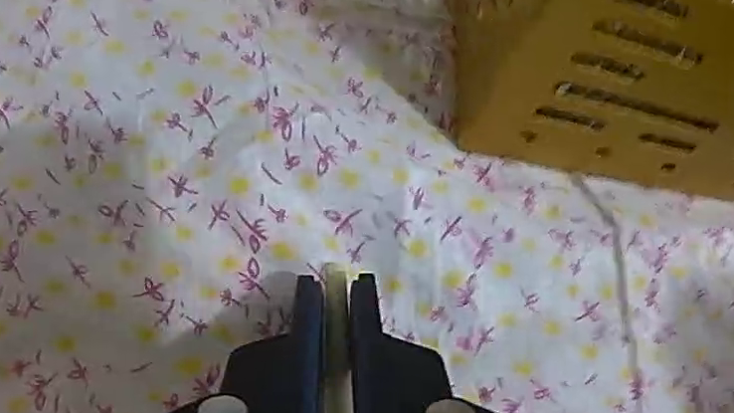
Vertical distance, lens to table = 131 millimetres
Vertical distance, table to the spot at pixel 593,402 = 0 millimetres
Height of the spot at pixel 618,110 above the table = 28 millimetres
